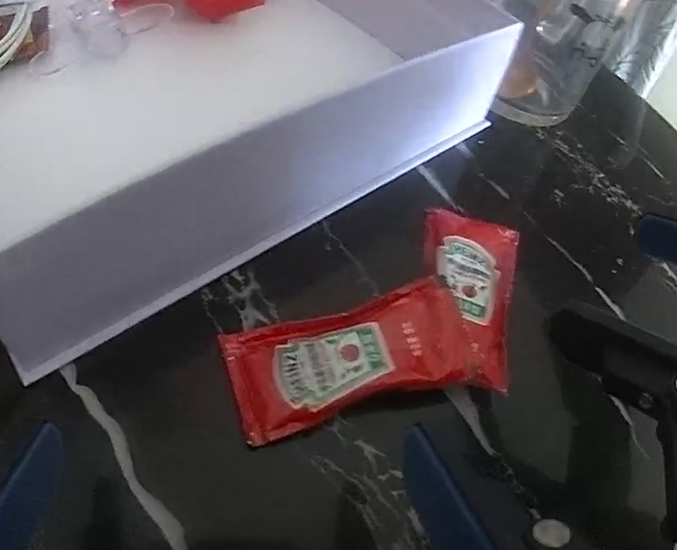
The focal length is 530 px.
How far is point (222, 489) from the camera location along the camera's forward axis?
0.454 ft

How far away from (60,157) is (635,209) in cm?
26.8

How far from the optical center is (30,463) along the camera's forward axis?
0.086 meters

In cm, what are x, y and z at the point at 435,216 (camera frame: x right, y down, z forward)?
(3.8, -2.2, 20.2)

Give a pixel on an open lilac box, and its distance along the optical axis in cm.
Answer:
[217, 204], 14.6 cm

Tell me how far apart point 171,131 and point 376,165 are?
0.085m

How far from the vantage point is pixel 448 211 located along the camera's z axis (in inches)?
8.05

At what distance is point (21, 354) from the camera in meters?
0.132

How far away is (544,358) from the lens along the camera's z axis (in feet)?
0.599

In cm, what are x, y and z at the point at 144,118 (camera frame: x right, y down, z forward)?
(-8.0, -6.7, 20.5)

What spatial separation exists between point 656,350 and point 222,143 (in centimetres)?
12.3

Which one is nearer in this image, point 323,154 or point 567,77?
point 323,154

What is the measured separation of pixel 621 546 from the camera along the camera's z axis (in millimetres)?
149

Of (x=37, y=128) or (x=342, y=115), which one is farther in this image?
(x=37, y=128)

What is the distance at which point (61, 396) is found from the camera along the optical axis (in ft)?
0.465

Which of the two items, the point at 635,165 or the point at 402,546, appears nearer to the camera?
the point at 402,546

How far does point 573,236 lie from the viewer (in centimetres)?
21.8

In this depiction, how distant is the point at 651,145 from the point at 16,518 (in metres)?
0.344
